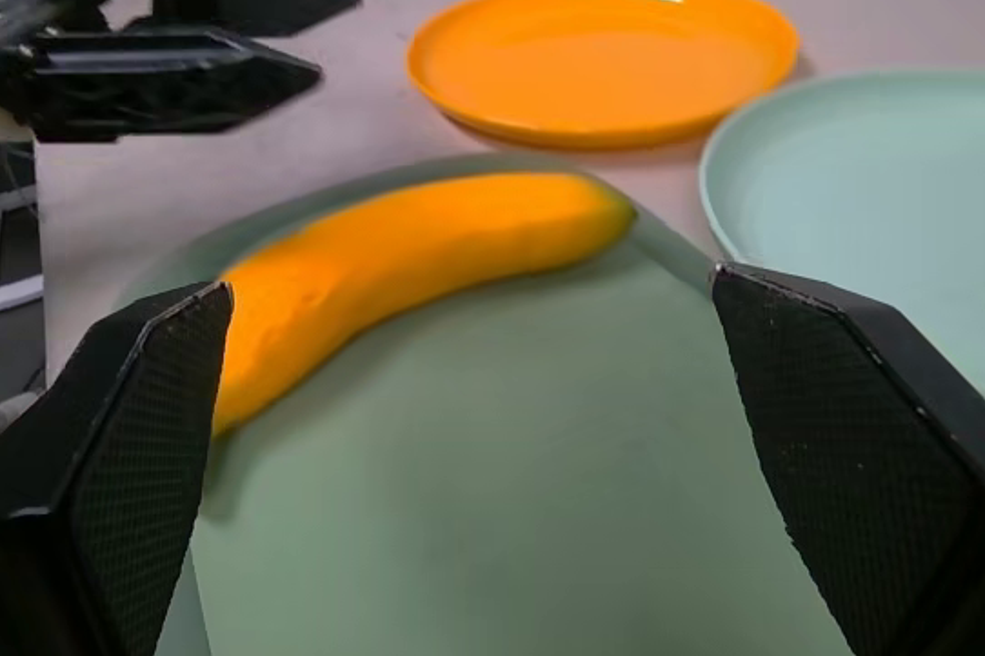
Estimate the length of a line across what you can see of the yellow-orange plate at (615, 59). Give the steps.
True size ≈ 19.0 cm
Edges: (409, 70), (796, 51)
Size in the image = √((796 - 409)² + (70 - 51)²) = 387 px
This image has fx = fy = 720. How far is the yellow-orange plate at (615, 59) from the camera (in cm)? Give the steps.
Distance from the camera = focal length · true size / size in the image = 720 · 19.0 / 387 = 35.3 cm
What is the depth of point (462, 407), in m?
0.220
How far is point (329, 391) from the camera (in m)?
0.232
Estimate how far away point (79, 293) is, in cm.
29.6
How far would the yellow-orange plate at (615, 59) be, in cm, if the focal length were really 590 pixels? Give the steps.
Distance from the camera = focal length · true size / size in the image = 590 · 19.0 / 387 = 29.0 cm
